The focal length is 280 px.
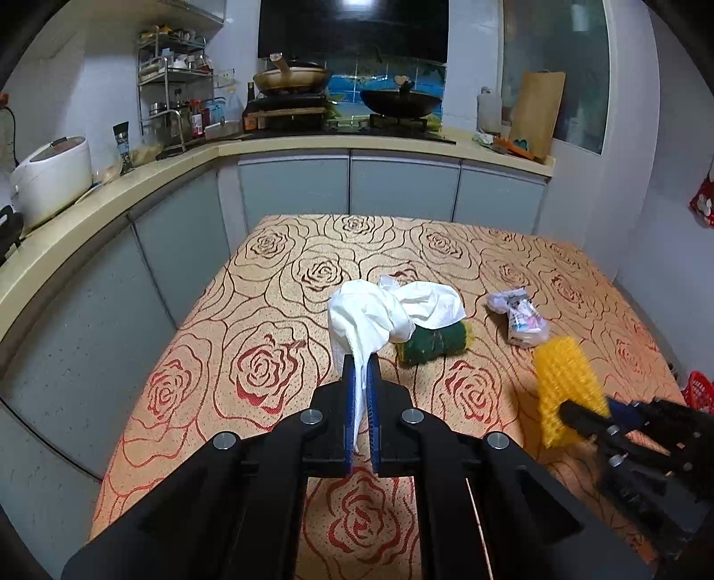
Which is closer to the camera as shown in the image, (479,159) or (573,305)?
(573,305)

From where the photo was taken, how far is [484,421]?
18.3 centimetres

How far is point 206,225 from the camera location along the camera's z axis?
0.74m

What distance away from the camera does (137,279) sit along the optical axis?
434 mm

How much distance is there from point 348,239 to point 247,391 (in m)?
0.27

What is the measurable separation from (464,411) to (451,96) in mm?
1441

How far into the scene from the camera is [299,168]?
2.574 feet

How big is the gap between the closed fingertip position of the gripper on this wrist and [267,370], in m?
0.12

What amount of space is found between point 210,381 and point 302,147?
756 mm

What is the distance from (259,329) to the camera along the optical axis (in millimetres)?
256

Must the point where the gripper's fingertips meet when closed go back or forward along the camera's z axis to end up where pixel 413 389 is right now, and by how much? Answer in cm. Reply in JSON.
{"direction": "forward", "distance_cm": 7.9}

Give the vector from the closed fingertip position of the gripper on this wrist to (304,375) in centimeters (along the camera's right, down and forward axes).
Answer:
(-4.3, 3.0, 8.6)

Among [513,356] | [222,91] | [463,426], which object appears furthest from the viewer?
[222,91]

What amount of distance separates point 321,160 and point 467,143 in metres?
0.58

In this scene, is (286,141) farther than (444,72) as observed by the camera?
No

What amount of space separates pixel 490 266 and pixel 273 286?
0.968 feet

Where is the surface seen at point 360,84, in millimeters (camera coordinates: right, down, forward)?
(17, -1011, 1027)

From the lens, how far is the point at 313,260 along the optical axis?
14.01 inches

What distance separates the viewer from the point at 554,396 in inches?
5.58

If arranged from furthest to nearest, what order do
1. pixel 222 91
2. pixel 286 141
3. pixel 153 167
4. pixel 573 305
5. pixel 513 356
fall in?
pixel 222 91 > pixel 286 141 > pixel 153 167 > pixel 573 305 > pixel 513 356

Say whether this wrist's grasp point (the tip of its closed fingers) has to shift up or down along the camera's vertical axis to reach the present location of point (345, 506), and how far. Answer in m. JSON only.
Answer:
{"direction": "down", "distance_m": 0.097}

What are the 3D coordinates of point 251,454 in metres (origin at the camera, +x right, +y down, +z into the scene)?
(-0.029, 0.043, 0.062)

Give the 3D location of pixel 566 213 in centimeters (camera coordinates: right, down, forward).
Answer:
(73.6, -29.3, 72.5)

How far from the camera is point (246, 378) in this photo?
210 millimetres

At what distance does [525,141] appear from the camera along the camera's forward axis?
0.81 meters

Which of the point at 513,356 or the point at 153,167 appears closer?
the point at 513,356

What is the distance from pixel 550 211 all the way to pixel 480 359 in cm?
92.9
